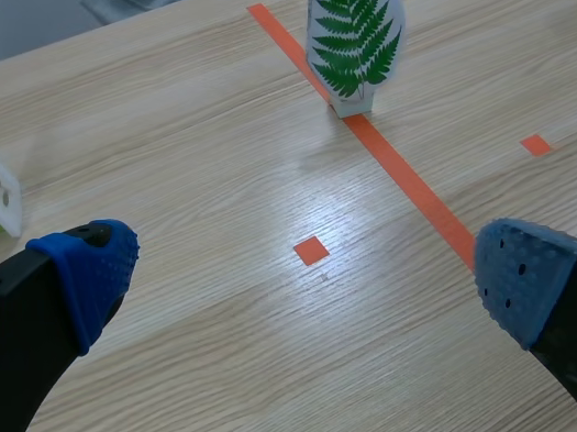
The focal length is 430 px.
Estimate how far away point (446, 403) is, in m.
0.255
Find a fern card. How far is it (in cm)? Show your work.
Location: (357, 13)
Opposite edges: (308, 31), (404, 34)
Size in pixels = sqrt((404 - 308)**2 + (34 - 31)**2) = 96 px
Physical size ~ 7.4 cm
Depth = focal length * physical size / size in pixels = 430 * 7.4 / 96 = 33.1 cm
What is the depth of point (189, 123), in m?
0.398
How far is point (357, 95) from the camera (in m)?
0.365
